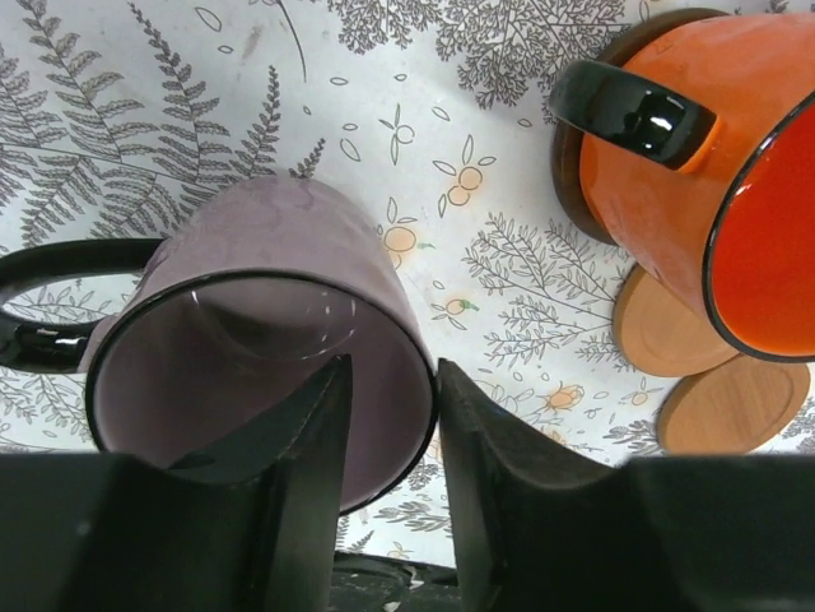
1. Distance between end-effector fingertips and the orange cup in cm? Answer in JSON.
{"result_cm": 9.6}
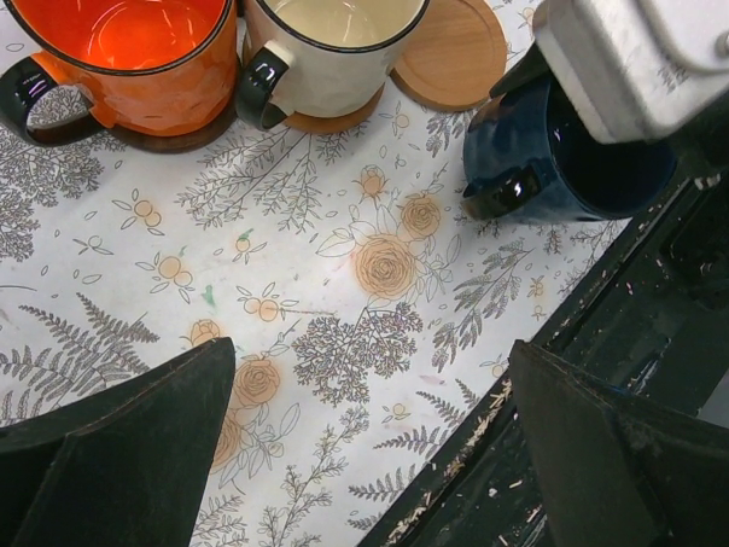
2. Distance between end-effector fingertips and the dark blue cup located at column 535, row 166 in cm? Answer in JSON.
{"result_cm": 13.3}
